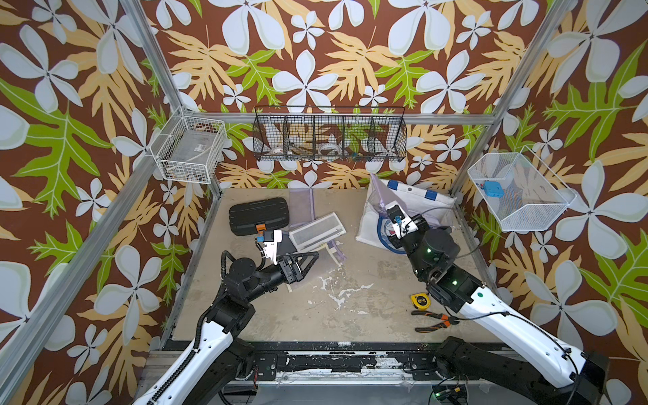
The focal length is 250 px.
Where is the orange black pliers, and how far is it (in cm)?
(446, 321), 84.2 cm
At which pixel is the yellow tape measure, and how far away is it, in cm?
(418, 303), 85.4 cm
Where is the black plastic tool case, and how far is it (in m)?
(261, 216), 1.071 m
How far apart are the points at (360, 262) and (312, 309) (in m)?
0.263
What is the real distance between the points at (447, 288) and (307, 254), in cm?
32.0
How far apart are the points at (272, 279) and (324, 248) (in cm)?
41.6
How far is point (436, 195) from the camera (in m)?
0.909
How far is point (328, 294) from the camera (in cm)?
90.6
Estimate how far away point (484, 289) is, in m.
0.504
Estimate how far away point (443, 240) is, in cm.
50.0
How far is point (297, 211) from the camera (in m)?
1.148
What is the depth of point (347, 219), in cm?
110.0
